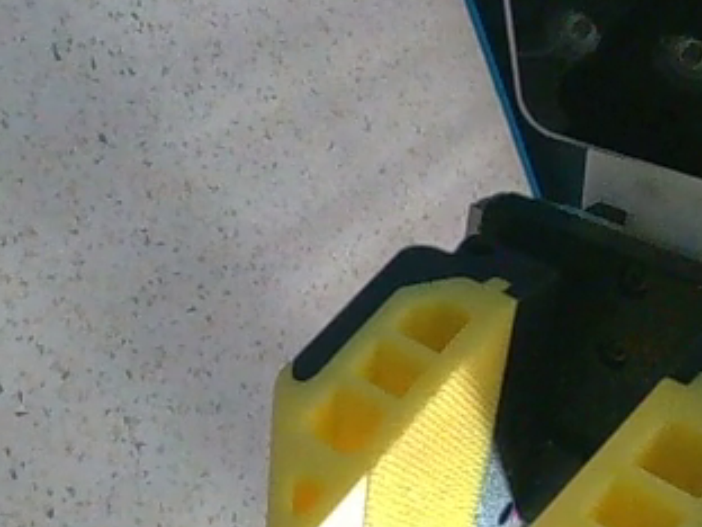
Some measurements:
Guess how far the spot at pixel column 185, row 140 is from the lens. 0.348 meters.
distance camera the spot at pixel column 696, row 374 0.132 meters.
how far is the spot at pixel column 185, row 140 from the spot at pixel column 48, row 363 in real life 0.116 meters.
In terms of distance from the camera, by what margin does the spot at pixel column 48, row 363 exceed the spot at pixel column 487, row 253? 0.102 meters.
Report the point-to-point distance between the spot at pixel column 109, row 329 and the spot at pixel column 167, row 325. 0.028 meters.
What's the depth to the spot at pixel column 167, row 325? 0.314 meters.
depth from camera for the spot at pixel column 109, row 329 0.290 meters.
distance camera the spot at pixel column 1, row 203 0.268 meters.
